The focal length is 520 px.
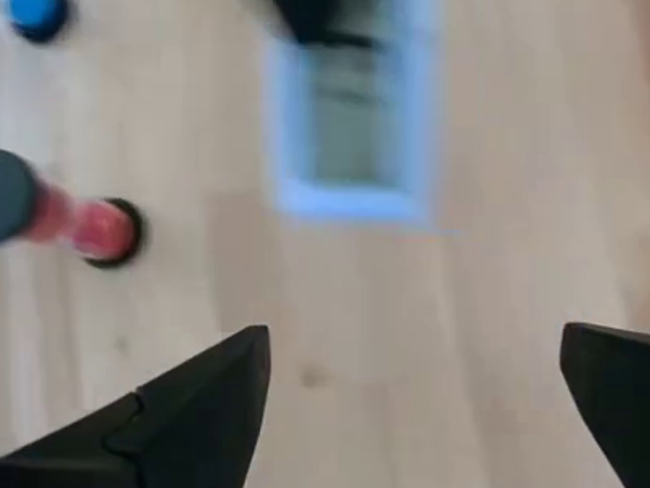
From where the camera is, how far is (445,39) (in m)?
0.325

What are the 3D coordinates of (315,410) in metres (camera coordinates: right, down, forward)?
(-0.005, 0.096, 0.300)

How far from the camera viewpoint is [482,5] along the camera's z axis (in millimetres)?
324

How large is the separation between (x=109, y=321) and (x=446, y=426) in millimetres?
216

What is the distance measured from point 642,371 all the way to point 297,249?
25.4 cm

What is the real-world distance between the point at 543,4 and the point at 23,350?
1.296 feet

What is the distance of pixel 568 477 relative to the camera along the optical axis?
0.865 ft

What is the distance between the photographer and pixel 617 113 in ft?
0.963

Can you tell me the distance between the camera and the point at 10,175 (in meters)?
0.253

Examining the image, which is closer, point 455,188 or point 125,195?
point 455,188

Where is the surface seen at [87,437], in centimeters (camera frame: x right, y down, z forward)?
(-2.8, 2.3, 6.4)

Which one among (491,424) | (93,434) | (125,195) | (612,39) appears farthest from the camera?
(125,195)

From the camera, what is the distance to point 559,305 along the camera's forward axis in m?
0.281

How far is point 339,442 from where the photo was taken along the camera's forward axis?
0.293 meters

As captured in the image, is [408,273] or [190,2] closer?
[408,273]

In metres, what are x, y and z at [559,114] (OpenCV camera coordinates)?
(0.140, -0.077, 0.301)

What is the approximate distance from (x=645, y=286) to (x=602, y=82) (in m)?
0.124

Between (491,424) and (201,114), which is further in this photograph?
(201,114)

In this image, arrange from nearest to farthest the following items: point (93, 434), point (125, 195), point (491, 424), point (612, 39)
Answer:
1. point (93, 434)
2. point (491, 424)
3. point (612, 39)
4. point (125, 195)

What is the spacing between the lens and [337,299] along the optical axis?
309mm

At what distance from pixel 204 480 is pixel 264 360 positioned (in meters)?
0.032

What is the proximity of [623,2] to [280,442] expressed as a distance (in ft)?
1.099

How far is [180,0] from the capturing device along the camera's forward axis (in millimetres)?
371
